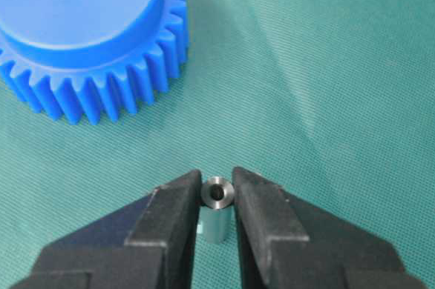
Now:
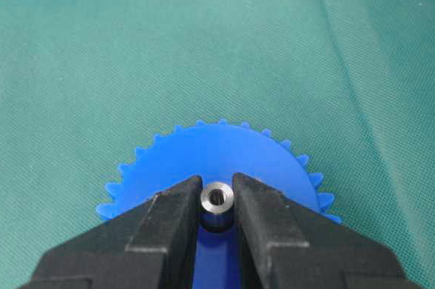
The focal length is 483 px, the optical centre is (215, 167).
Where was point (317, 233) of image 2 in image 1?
on the gripper
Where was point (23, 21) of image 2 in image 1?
out of view
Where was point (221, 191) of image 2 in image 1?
moved
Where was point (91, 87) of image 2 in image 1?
out of view
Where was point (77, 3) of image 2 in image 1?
out of view
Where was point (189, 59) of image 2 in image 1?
out of view
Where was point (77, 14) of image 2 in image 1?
out of view
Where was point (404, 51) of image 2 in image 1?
out of view
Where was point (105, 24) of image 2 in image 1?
out of view
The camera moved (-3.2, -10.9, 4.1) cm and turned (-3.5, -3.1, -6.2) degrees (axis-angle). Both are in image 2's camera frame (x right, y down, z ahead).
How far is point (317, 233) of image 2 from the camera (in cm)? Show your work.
Same point in image 1: it moves with the camera, so can't triangulate
Depth by eye ≈ 9.6 cm
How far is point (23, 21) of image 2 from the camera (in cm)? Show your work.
Same point in image 1: out of view, so can't triangulate
Depth by eye ≈ 24.9 cm
